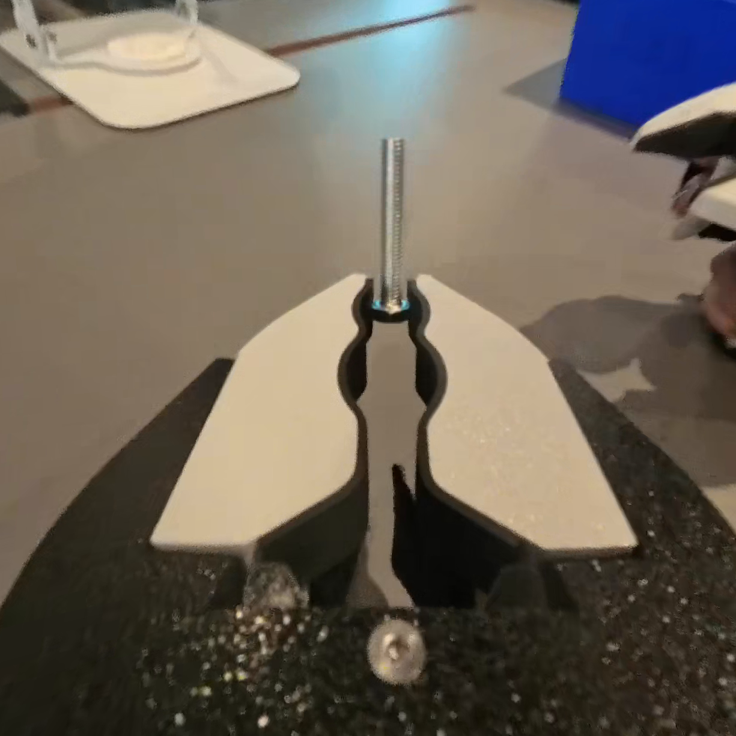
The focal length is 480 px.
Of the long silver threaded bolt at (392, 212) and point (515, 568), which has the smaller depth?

point (515, 568)

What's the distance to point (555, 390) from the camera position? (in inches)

3.5

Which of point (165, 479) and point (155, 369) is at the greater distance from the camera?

point (155, 369)

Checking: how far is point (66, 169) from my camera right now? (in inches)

11.4

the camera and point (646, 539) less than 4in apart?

Yes.

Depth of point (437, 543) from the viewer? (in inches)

3.1

